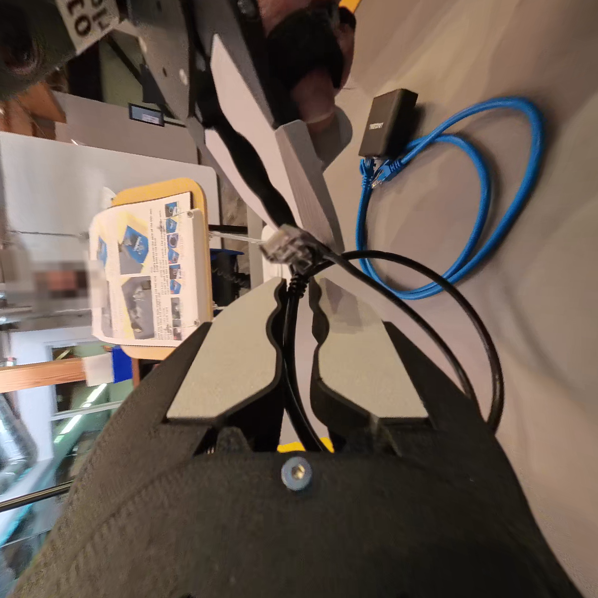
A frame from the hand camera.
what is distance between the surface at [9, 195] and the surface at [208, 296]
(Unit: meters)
about 5.053 m
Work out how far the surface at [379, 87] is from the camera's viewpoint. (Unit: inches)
about 10.6 in
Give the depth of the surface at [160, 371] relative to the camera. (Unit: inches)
about 2.9 in
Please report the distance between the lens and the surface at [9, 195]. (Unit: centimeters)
about 345.0 cm
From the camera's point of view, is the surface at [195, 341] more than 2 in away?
yes
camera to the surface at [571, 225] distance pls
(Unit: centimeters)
about 14.6 cm
